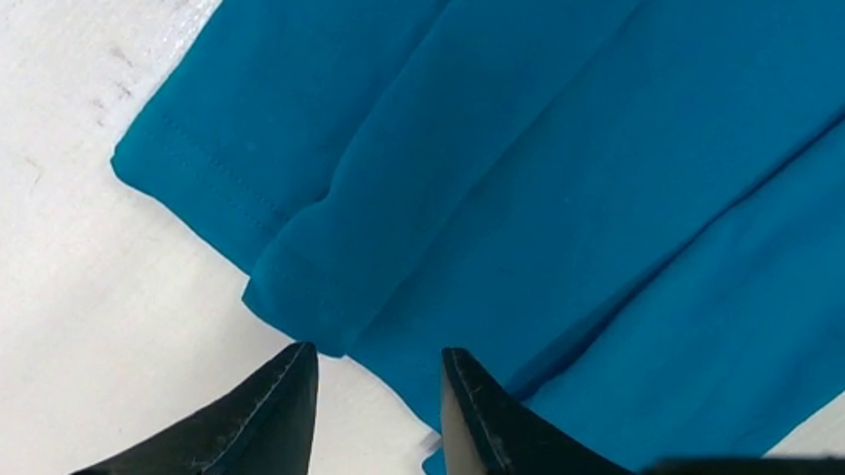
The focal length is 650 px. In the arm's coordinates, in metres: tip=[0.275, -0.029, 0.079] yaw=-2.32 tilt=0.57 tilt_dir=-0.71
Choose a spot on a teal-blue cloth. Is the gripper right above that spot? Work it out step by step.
Teal-blue cloth: pixel (595, 132)
Where the gripper would land: (388, 294)
Error right in the image ~ 0.059 m
Error up in the image ~ 0.047 m
Image right, in the arm's axes = (cos(yaw), sin(yaw)) = (cos(-2.32), sin(-2.32)) = (-0.681, -0.732)
Image up, in the arm's axes = (-sin(yaw), cos(yaw)) = (0.732, -0.681)
Move = error right * image right + error up * image up = 0.059 * (-0.681, -0.732) + 0.047 * (0.732, -0.681) = (-0.006, -0.075) m
New position = tip + move = (0.275, -0.029) + (-0.006, -0.075) = (0.269, -0.104) m
Length of the move = sqrt((-0.006)**2 + (-0.075)**2) = 0.075 m
Lined up (within 0.02 m)? 0.075 >= 0.02, so no
